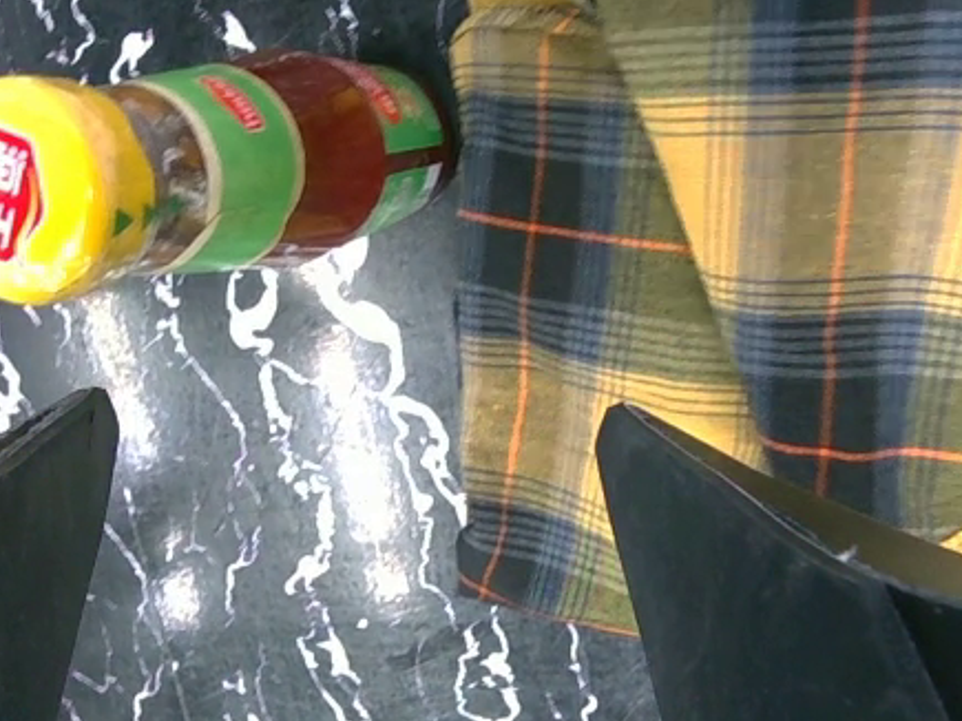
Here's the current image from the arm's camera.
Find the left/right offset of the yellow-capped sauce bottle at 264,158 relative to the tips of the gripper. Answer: 1.6 cm to the left
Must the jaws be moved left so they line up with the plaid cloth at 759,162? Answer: No
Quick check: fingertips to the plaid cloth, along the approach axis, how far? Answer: ~8.9 cm
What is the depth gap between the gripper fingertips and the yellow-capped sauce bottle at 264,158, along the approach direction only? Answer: ~4.4 cm
